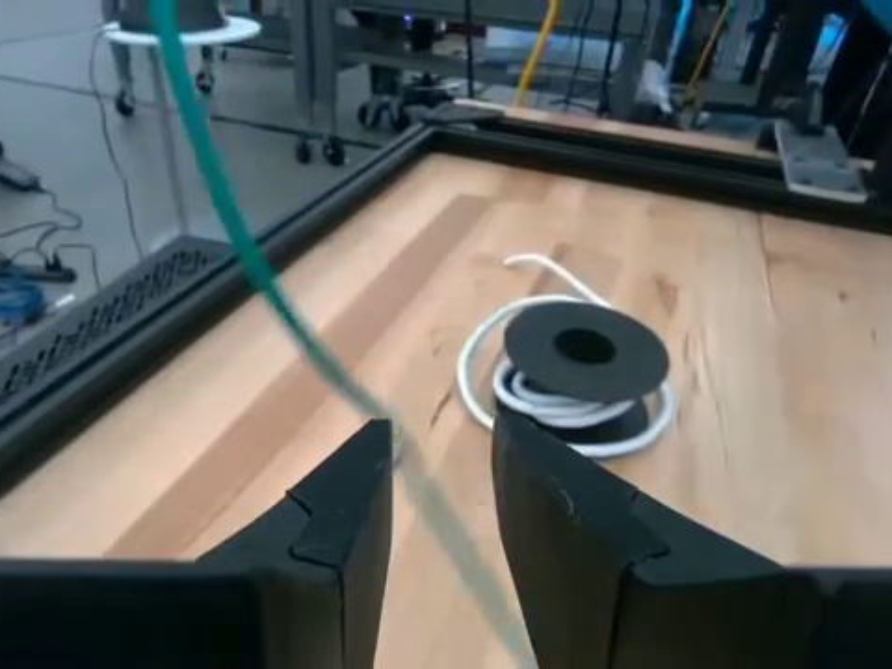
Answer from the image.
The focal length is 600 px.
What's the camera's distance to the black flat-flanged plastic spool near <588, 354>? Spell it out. Two hundred sixty-two millimetres
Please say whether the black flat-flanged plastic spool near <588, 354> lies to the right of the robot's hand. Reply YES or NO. YES
